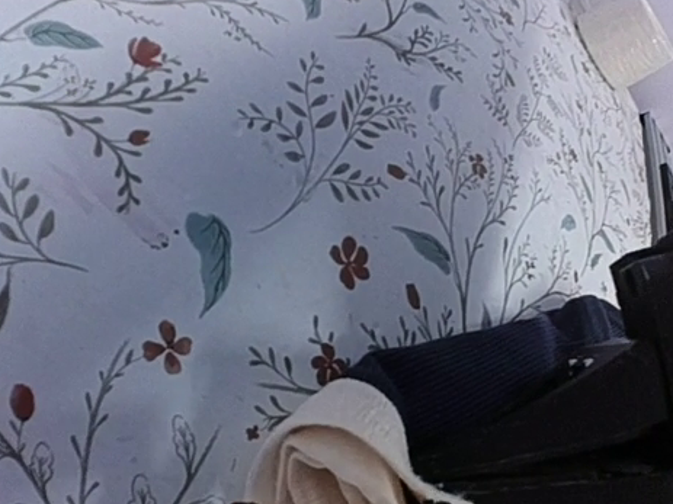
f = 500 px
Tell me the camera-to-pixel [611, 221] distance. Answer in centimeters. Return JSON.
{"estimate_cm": 34.3}
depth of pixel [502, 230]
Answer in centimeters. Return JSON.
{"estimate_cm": 22.8}
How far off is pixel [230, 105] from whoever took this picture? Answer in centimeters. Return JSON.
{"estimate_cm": 15.0}
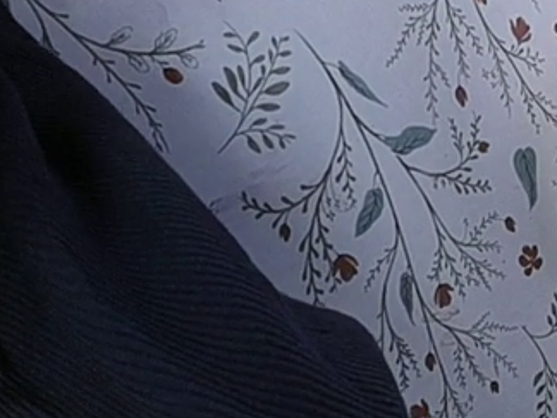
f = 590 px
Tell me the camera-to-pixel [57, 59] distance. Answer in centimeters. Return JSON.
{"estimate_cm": 18.9}
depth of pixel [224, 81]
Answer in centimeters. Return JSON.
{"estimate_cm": 22.7}
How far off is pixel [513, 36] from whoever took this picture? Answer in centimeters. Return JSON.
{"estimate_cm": 29.0}
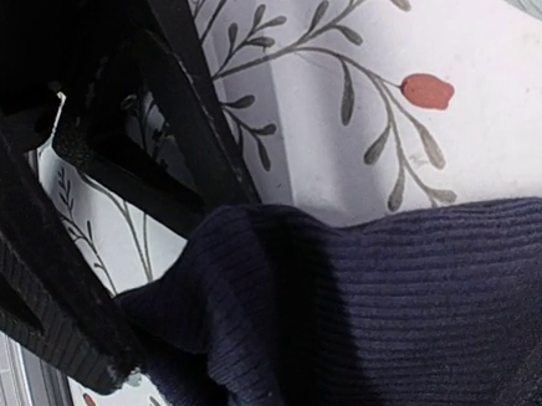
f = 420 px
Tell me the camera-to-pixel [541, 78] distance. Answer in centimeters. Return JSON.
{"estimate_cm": 6.9}
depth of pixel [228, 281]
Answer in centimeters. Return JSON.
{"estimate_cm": 6.9}
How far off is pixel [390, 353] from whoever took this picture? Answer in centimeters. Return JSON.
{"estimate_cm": 7.8}
